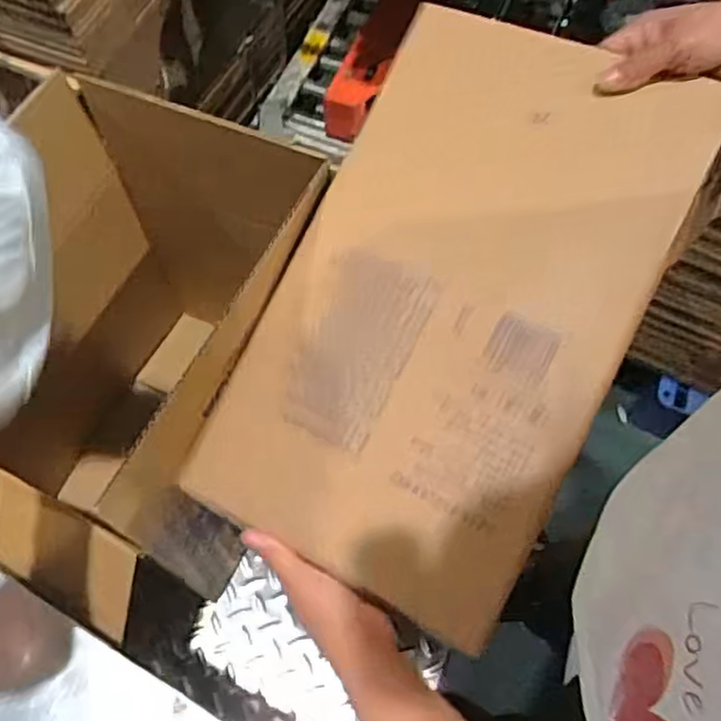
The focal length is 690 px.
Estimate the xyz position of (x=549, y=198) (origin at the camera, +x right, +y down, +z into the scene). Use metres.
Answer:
(0.145, -0.124, 0.538)

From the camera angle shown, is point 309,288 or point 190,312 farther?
point 190,312

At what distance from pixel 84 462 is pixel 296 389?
44.4 cm

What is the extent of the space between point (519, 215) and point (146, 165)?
0.418 m

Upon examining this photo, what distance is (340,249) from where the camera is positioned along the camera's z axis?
0.551m

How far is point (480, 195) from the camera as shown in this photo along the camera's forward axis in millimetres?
550

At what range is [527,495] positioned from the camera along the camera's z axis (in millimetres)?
496

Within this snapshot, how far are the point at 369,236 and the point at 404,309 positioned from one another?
6.7 centimetres

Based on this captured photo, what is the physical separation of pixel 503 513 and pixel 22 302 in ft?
1.146

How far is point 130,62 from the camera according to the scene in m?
1.292

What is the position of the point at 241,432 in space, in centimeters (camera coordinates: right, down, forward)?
(-9.7, 5.9, 55.0)

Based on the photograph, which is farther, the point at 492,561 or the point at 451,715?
the point at 492,561

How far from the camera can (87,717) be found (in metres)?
0.523

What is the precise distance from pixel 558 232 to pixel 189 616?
2.048ft

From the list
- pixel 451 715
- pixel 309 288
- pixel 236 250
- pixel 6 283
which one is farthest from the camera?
pixel 236 250

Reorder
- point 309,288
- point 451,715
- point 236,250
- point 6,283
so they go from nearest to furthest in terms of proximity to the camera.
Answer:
1. point 6,283
2. point 451,715
3. point 309,288
4. point 236,250

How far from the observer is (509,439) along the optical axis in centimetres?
50.5

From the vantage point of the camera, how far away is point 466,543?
1.646 ft

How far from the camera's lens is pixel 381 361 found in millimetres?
533

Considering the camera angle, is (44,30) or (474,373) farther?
(44,30)

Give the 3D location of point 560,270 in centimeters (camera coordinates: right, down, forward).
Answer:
(14.9, -6.8, 52.4)

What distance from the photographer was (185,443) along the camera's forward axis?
1.824 feet

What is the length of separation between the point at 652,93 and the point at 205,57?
119.6cm
